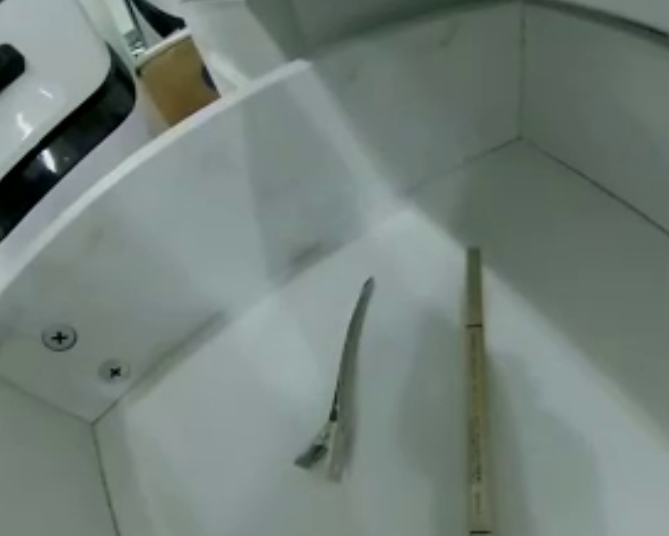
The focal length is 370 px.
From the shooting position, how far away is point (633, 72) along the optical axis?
12.3 cm

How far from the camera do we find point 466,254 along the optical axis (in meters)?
0.163

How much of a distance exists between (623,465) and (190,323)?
19.3 cm

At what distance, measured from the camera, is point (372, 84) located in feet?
0.533

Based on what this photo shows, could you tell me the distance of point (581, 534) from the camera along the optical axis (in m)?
0.075

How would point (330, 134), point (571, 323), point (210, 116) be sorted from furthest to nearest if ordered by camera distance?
1. point (330, 134)
2. point (210, 116)
3. point (571, 323)

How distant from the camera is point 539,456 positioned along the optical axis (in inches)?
3.79

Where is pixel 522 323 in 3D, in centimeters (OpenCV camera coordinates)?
(7.1, 1.9, 13.1)

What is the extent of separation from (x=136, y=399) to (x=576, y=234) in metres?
0.226

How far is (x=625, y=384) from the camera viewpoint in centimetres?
9.9

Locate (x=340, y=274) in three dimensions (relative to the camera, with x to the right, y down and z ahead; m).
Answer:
(0.003, 0.003, 0.181)

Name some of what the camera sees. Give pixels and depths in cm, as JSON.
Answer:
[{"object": "thin stick", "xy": [475, 394], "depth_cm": 11.8}, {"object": "hair clip", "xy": [338, 389], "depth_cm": 13.8}]

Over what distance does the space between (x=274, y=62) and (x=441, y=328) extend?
0.501ft

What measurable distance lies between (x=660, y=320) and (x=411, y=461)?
0.374 ft

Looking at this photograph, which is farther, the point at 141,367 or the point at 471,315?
the point at 141,367

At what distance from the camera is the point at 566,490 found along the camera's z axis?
0.280ft

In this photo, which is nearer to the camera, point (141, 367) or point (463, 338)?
point (463, 338)

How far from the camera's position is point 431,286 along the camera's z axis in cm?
15.8
